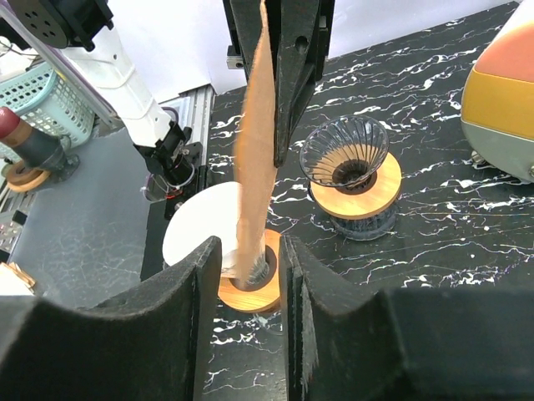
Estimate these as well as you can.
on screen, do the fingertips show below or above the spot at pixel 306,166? below
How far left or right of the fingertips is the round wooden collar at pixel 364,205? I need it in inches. right 5 in
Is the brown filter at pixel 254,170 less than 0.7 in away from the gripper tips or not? nope
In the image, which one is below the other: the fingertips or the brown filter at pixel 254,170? the fingertips
